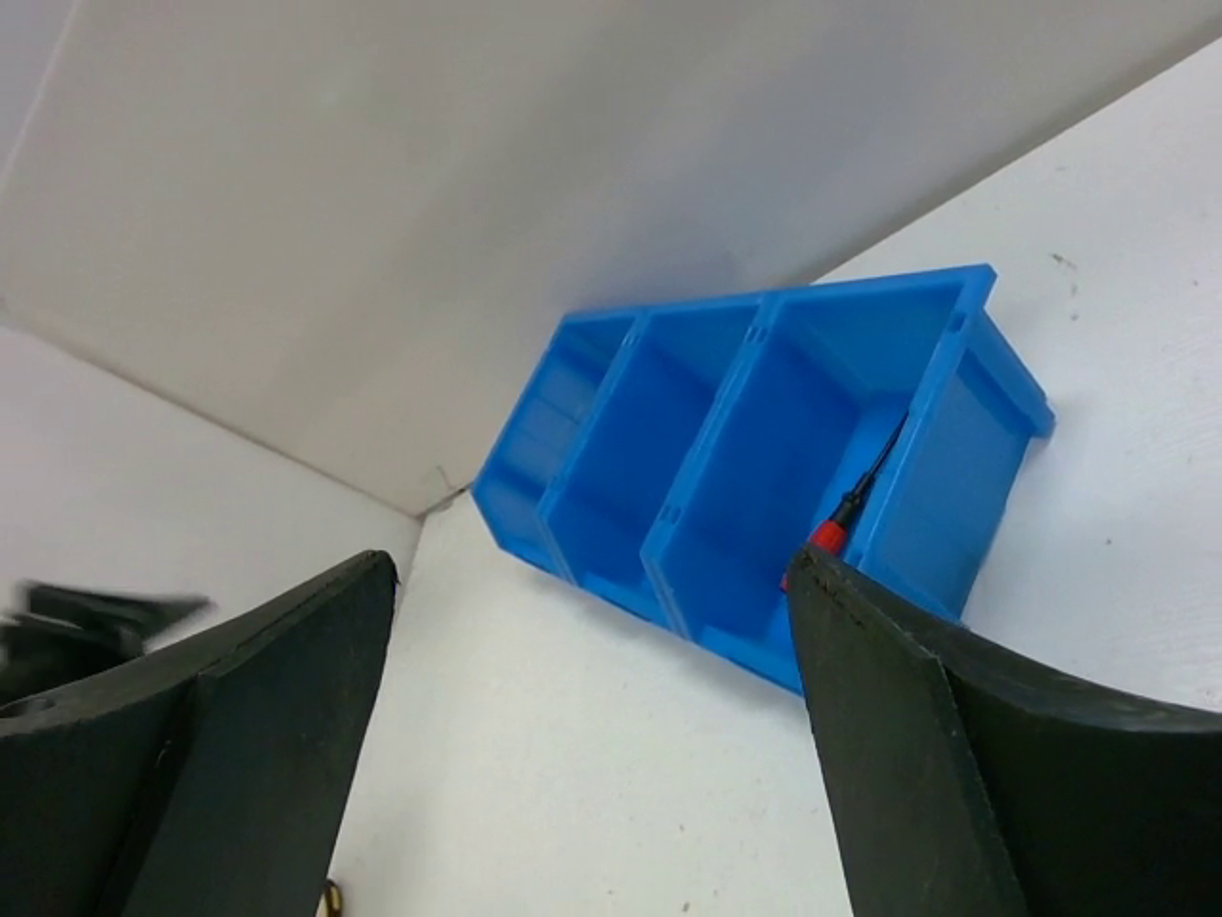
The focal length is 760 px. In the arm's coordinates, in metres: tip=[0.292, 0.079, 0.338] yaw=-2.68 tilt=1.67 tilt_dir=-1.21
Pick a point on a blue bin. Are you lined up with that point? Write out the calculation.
Blue bin: at (722, 419)
Spot straight below the gripper: (1173, 916)
Gap right in the image ≈ -0.082 m
Gap up in the image ≈ 0.277 m
Image right, in the arm's axes = (cos(yaw), sin(yaw)) = (cos(-2.68), sin(-2.68)) = (-0.895, -0.445)
Image up, in the arm's axes = (-sin(yaw), cos(yaw)) = (0.445, -0.895)
Move = gap right × image right + gap up × image up = -0.082 × (-0.895, -0.445) + 0.277 × (0.445, -0.895) = (0.197, -0.211) m
Target = tip + move = (0.292, 0.079) + (0.197, -0.211) = (0.489, -0.132) m
Distance to move = √(0.197² + (-0.211)²) = 0.289 m
Lined up (within 0.02 m)? 0.289 ≥ 0.02, so no
